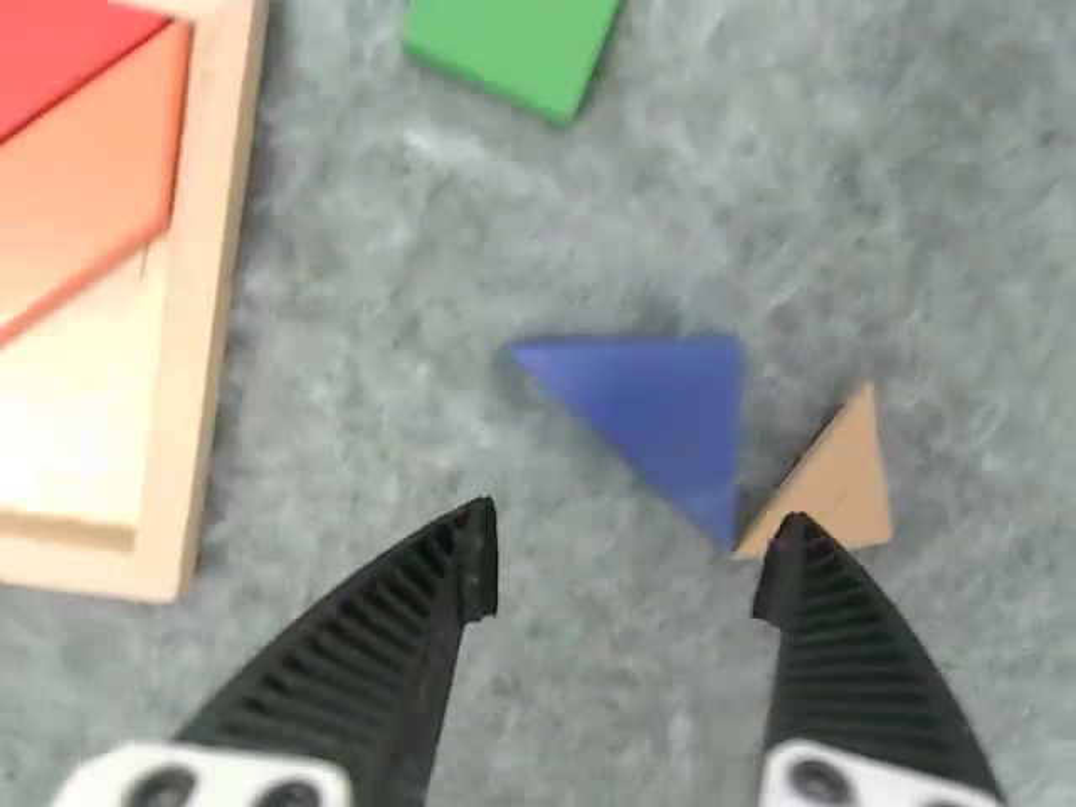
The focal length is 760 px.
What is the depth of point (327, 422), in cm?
16.0
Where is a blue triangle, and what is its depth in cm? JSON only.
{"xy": [648, 412], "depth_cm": 16.0}
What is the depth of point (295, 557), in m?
0.165
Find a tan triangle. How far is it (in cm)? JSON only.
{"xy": [834, 478], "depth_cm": 16.8}
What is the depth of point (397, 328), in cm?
15.7
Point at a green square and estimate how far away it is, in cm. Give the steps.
Position in the image: (515, 47)
Opposite edges: (421, 62), (597, 62)
Apparent size = 597 - 421 = 176 px
Physical size ~ 3.3 cm
Distance = focal length * physical size / apparent size = 760 * 3.3 / 176 = 14.2 cm
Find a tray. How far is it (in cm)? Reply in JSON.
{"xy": [204, 338], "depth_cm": 14.6}
